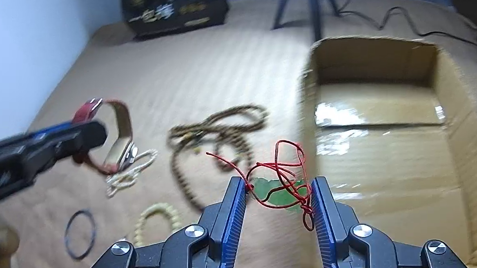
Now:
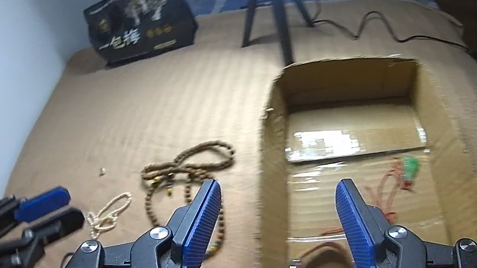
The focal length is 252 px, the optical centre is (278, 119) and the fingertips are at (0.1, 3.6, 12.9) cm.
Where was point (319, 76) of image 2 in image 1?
[350, 52]
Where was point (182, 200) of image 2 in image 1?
[210, 159]
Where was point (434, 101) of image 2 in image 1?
[453, 80]
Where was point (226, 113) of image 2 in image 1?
[259, 83]
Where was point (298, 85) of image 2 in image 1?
[330, 59]
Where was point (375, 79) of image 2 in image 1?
[399, 61]
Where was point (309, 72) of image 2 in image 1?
[342, 47]
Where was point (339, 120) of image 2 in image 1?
[366, 93]
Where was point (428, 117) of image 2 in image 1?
[446, 96]
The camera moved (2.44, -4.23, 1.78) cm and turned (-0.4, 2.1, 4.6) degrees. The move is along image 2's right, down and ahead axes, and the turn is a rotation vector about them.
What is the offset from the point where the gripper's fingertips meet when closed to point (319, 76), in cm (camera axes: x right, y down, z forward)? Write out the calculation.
In image 1: (350, 52)
Lens distortion: too large to triangulate
Depth by eye ≈ 27.4 cm
Right of the camera = (x - centre x) · depth / focal length = (319 - 278) · 27.4 / 252 = 4.5 cm
Down from the camera = (y - centre y) · depth / focal length = (76 - 119) · 27.4 / 252 = -4.7 cm
Offset = (right, down, depth) - fingertips = (4.5, -4.7, 27.4) - (0.1, 3.6, 12.9) = (4.4, -8.3, 14.5) cm
Between the fingers? no
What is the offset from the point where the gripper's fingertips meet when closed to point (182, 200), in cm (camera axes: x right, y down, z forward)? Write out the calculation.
In image 1: (210, 159)
Lens distortion: too large to triangulate
Depth by eye ≈ 25.7 cm
Right of the camera ≈ -10.7 cm
Down from the camera ≈ 9.1 cm
Offset = (right, down, depth) - fingertips = (-10.7, 9.1, 25.7) - (0.1, 3.6, 12.9) = (-10.8, 5.5, 12.8) cm
Between the fingers? no
